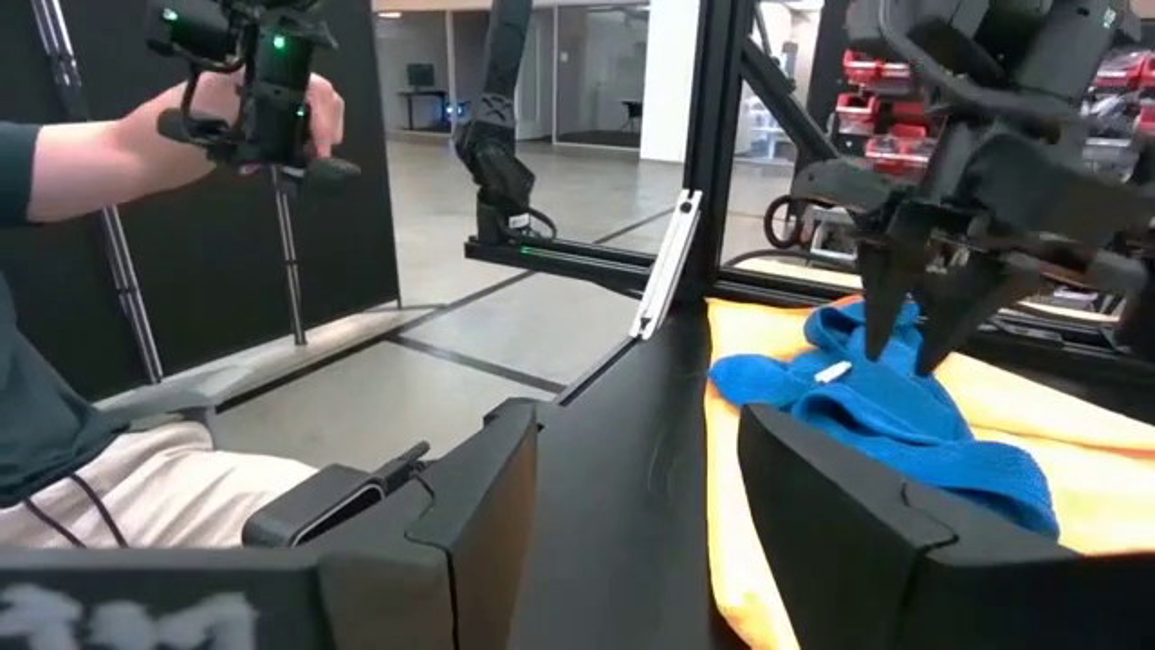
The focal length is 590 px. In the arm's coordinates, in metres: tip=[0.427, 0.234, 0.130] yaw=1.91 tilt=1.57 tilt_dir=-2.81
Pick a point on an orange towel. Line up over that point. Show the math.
Orange towel: at (1092, 448)
Going straight down, the gripper lands: below the picture
Error right in the picture ≈ 0.274 m
Error up in the picture ≈ 0.180 m
Picture right, in the arm's axes = (cos(yaw), sin(yaw)) = (cos(1.91), sin(1.91)) = (-0.333, 0.943)
Picture up, in the arm's axes = (-sin(yaw), cos(yaw)) = (-0.943, -0.333)
Move = error right × picture right + error up × picture up = 0.274 × (-0.333, 0.943) + 0.180 × (-0.943, -0.333) = (-0.261, 0.198) m
Goal = tip + move = (0.427, 0.234) + (-0.261, 0.198) = (0.166, 0.432) m
Length of the move = √((-0.261)² + 0.198²) = 0.328 m
Lined up before the move (within 0.02 m)? 0.328 ≥ 0.02, so no
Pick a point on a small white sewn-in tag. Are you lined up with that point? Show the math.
Small white sewn-in tag: at (840, 369)
Going straight down, the gripper lands: below the picture
Error right in the picture ≈ 0.147 m
Error up in the picture ≈ 0.226 m
Picture right, in the arm's axes = (cos(yaw), sin(yaw)) = (cos(1.91), sin(1.91)) = (-0.333, 0.943)
Picture up, in the arm's axes = (-sin(yaw), cos(yaw)) = (-0.943, -0.333)
Move = error right × picture right + error up × picture up = 0.147 × (-0.333, 0.943) + 0.226 × (-0.943, -0.333) = (-0.262, 0.063) m
Goal = tip + move = (0.427, 0.234) + (-0.262, 0.063) = (0.165, 0.297) m
Length of the move = √((-0.262)² + 0.063²) = 0.269 m
Lined up (within 0.02 m)? 0.269 ≥ 0.02, so no
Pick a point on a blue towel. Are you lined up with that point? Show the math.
Blue towel: at (863, 399)
Going straight down, the gripper lands: below the picture
Error right in the picture ≈ 0.140 m
Error up in the picture ≈ 0.182 m
Picture right, in the arm's axes = (cos(yaw), sin(yaw)) = (cos(1.91), sin(1.91)) = (-0.333, 0.943)
Picture up, in the arm's axes = (-sin(yaw), cos(yaw)) = (-0.943, -0.333)
Move = error right × picture right + error up × picture up = 0.140 × (-0.333, 0.943) + 0.182 × (-0.943, -0.333) = (-0.218, 0.071) m
Goal = tip + move = (0.427, 0.234) + (-0.218, 0.071) = (0.209, 0.305) m
Length of the move = √((-0.218)² + 0.071²) = 0.229 m
Lined up (within 0.02 m)? 0.229 ≥ 0.02, so no
